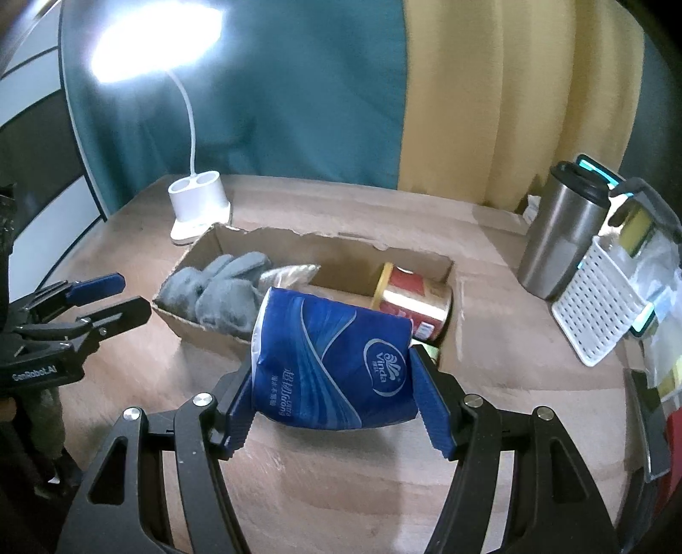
If you measured from the camera, would point (286, 487) or point (165, 298) be closer?
Answer:
point (286, 487)
Checking: how far is point (223, 336) from my camera right now (metres)? Round it. Leave out the unit.
Answer:
0.17
From the camera's point of view, is point (339, 427) or point (251, 139) farther away?
Answer:
point (251, 139)
Tell me how far into the scene point (551, 177) sits, measured from the camera. Report lengths in metres. Round it. Leave out the unit.
Answer:
0.20
From this vantage point, how far off is point (488, 415) (metres)? Round it. Leave out the unit.
Answer:
0.06
